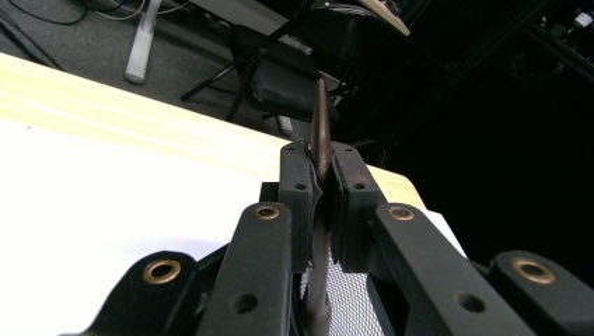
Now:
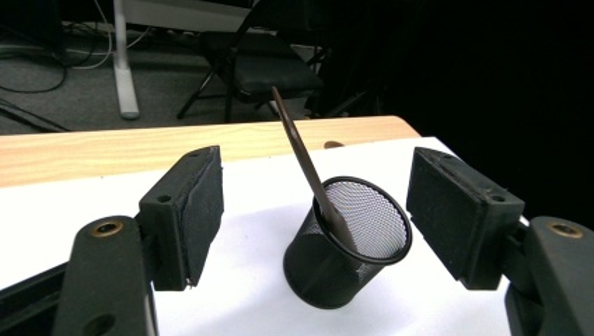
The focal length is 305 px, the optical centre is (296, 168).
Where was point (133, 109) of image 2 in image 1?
[139, 74]
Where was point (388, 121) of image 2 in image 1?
[398, 180]
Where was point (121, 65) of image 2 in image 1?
[145, 27]
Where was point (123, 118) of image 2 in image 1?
[126, 79]
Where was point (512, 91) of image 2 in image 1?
[520, 191]
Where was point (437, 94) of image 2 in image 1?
[445, 168]
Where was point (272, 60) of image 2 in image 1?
[296, 77]
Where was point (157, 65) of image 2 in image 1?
[182, 41]
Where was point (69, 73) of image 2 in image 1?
[89, 15]
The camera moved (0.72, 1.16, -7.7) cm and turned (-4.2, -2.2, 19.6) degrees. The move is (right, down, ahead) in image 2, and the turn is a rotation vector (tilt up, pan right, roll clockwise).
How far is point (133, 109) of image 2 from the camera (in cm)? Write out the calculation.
In image 1: (139, 74)
Lens distortion: small
Corrected for the turn = (139, 74) rotated by (4.2, 2.2, -19.6) degrees = (125, 108)
Disparity in x = 125 - 133 = -8 px, too small to triangulate
Depth ≈ 128.7 cm
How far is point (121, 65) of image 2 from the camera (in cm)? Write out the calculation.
In image 1: (145, 27)
Lens distortion: small
Corrected for the turn = (145, 27) rotated by (4.2, 2.2, -19.6) degrees = (112, 61)
Disparity in x = 112 - 121 = -9 px, too small to triangulate
Depth ≈ 144.2 cm
